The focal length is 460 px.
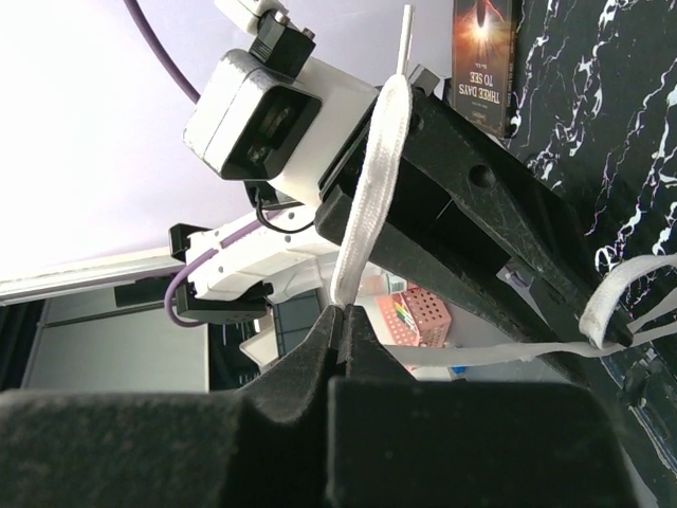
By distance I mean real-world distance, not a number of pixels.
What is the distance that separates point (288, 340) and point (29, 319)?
1.84 meters

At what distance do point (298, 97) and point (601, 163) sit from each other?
1.200ft

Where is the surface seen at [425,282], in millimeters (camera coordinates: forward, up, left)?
(188, -12, -36)

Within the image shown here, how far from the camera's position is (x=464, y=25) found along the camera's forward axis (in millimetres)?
627

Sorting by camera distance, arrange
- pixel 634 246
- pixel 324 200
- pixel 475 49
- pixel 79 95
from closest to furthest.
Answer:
pixel 324 200
pixel 634 246
pixel 475 49
pixel 79 95

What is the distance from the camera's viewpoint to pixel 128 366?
10.165ft

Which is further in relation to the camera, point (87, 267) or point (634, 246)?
point (87, 267)

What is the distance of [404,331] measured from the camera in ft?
3.35

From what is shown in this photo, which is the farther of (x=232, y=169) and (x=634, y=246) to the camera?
(x=634, y=246)

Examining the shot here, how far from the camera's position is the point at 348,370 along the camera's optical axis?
88mm

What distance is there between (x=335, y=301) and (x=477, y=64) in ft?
1.90

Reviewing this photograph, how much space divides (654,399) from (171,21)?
702 mm

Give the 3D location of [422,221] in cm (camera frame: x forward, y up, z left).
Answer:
(20.6, 1.5, -3.8)

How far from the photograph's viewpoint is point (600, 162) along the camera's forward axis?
1.395ft

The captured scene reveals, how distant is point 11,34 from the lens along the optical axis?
59.5 cm

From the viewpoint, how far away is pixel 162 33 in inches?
24.30

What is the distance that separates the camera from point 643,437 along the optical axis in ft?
1.38

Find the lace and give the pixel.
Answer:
[373, 180]
